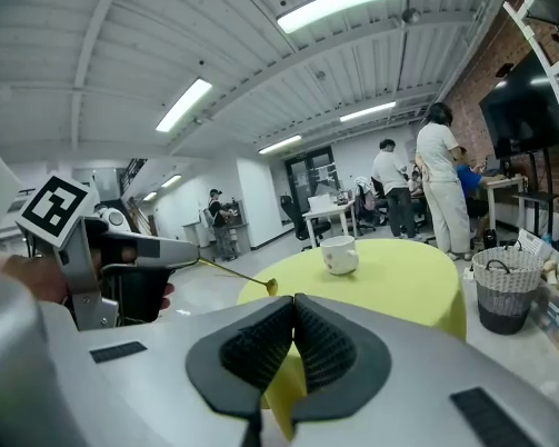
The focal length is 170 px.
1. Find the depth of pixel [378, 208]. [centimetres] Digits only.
381.3
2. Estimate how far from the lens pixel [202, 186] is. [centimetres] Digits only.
515.2
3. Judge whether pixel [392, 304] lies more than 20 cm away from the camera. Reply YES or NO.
YES
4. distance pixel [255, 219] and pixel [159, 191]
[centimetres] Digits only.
469.6
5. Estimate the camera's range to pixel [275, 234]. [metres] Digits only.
5.538
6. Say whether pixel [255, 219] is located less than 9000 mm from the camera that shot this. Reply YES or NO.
YES
